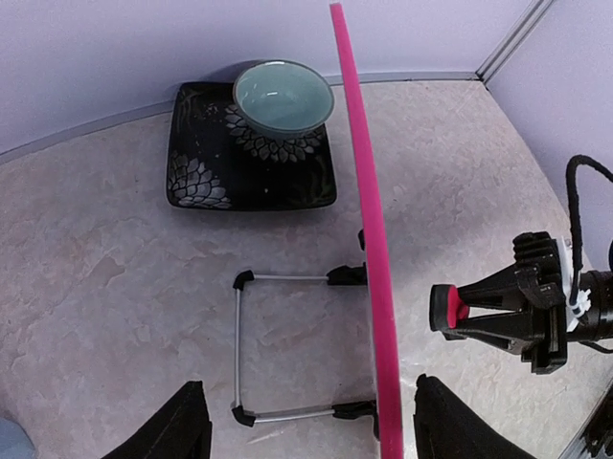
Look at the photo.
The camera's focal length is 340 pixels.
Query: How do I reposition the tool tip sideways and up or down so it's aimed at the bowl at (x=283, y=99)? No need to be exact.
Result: left by 3 centimetres, up by 6 centimetres
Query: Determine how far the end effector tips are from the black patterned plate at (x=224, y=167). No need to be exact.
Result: ~33 centimetres
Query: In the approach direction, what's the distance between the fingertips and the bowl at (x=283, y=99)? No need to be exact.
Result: ~38 centimetres
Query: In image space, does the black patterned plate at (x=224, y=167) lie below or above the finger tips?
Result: above
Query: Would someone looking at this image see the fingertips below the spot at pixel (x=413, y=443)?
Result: no
